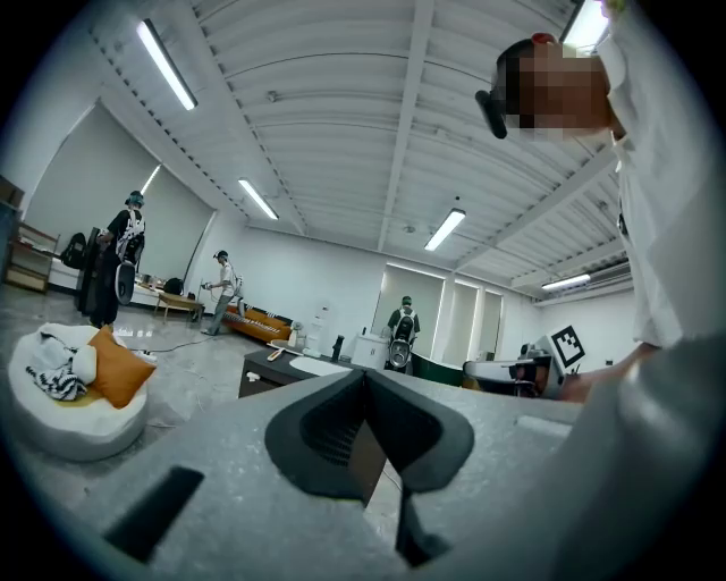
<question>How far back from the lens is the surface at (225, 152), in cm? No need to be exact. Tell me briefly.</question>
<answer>The camera sees the surface at (225, 152) at a depth of 186 cm.</answer>
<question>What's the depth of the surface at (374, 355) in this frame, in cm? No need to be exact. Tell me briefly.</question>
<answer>In this image, the depth of the surface at (374, 355) is roughly 319 cm.</answer>
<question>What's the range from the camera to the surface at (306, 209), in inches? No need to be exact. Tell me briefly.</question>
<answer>Relative to the camera, the surface at (306, 209) sits at a depth of 128 in.</answer>
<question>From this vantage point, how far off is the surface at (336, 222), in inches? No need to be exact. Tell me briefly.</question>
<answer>The surface at (336, 222) lies at roughly 140 in from the camera.</answer>
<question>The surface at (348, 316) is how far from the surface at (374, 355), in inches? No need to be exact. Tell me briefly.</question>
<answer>Taking depth into account, the surface at (374, 355) and the surface at (348, 316) are 43 in apart.</answer>
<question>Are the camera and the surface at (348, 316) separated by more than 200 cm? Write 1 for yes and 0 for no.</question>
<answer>1</answer>
